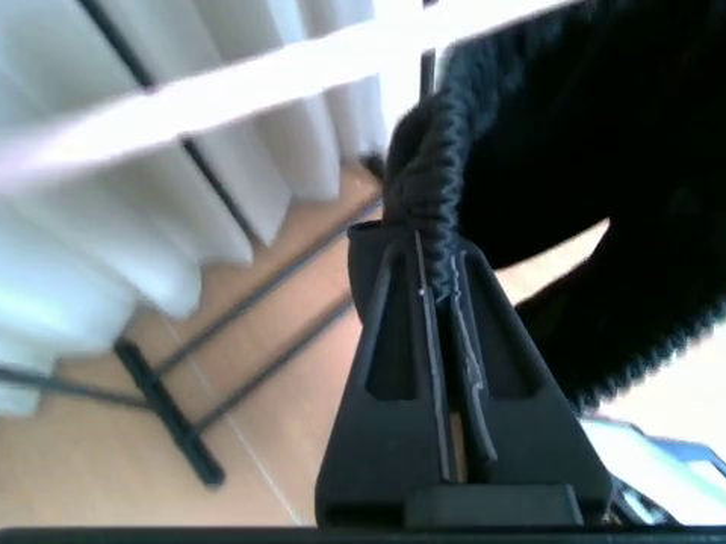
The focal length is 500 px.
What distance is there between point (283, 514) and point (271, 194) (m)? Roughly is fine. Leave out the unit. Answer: 0.66
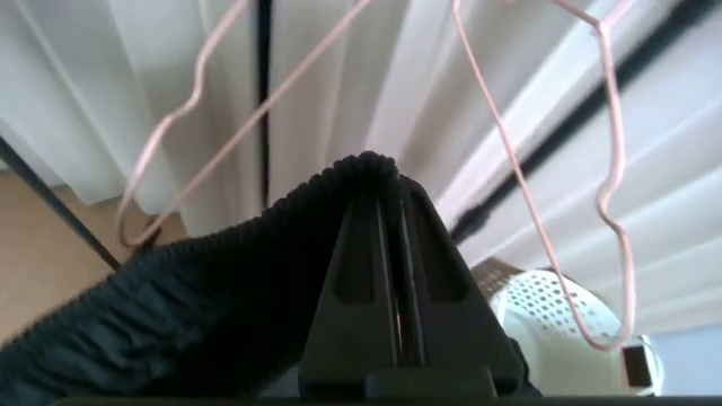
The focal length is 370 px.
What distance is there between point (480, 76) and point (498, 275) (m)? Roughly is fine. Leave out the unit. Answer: 0.91
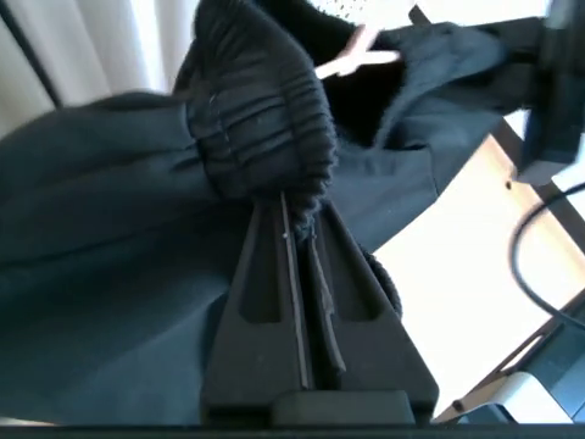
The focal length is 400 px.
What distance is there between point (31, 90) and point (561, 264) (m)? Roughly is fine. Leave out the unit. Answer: 1.73
